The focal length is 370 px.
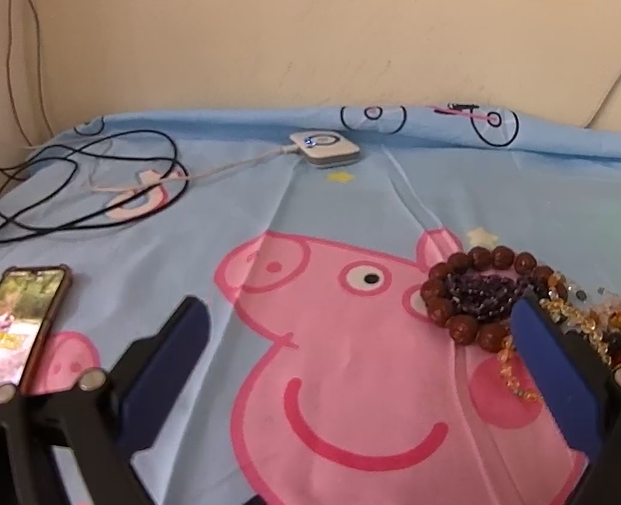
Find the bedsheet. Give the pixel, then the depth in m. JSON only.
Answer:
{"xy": [354, 207], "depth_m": 0.314}

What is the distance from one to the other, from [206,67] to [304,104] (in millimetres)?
150

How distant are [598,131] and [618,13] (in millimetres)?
185

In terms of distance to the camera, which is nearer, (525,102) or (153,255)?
(153,255)

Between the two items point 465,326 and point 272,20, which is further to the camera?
point 272,20

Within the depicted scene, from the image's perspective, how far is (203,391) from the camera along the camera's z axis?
0.17m

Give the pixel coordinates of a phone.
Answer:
(5,344)

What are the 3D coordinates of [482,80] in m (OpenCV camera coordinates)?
(0.221, -0.220, 0.401)

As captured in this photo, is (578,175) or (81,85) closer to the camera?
(578,175)

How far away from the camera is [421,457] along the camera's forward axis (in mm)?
140

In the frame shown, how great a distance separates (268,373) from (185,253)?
0.13 meters

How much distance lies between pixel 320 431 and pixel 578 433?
118 millimetres

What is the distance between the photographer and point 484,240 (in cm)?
26.4

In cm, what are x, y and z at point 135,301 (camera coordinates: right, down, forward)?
(-11.7, 3.5, 22.5)

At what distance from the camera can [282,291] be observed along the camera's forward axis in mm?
235

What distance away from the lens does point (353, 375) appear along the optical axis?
181mm

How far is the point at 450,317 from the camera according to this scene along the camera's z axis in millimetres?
192

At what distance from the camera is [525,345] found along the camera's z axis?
9.4cm

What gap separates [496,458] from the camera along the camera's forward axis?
0.13 m
